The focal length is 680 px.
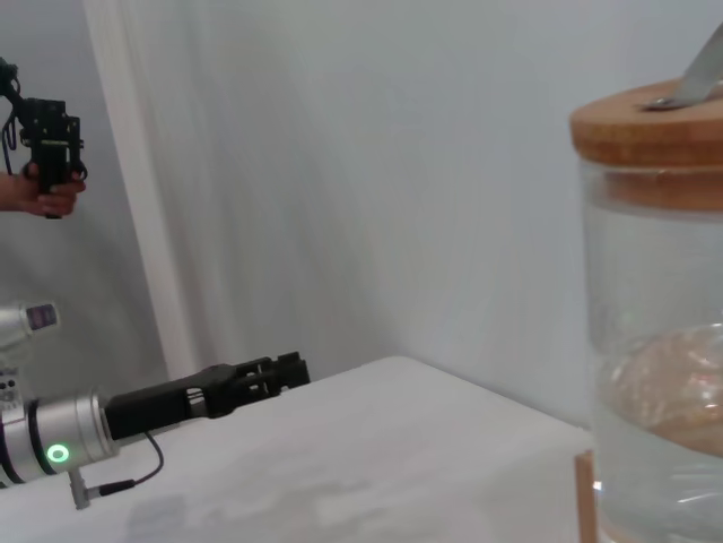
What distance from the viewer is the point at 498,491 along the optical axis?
57.6 centimetres

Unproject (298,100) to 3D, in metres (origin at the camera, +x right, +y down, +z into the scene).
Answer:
(-0.102, -0.250, 0.991)

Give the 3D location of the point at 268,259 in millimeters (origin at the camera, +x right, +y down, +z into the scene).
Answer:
(-177, -24, 1195)

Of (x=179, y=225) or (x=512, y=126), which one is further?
(x=179, y=225)

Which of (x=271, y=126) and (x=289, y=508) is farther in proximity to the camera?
(x=271, y=126)

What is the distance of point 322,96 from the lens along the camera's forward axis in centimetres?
93.4

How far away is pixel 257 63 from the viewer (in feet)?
3.514

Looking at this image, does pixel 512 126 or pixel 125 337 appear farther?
pixel 125 337

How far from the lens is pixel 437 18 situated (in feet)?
2.334

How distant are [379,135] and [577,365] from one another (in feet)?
1.220

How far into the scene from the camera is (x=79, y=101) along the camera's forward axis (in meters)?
1.399

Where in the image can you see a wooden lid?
(651, 123)

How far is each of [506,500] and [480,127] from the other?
357mm

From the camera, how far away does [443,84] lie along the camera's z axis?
28.59 inches

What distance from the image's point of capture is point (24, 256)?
1.408m

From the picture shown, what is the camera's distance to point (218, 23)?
1.151m

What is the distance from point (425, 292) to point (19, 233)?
96.3cm

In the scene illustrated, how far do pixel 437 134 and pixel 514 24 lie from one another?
154 mm
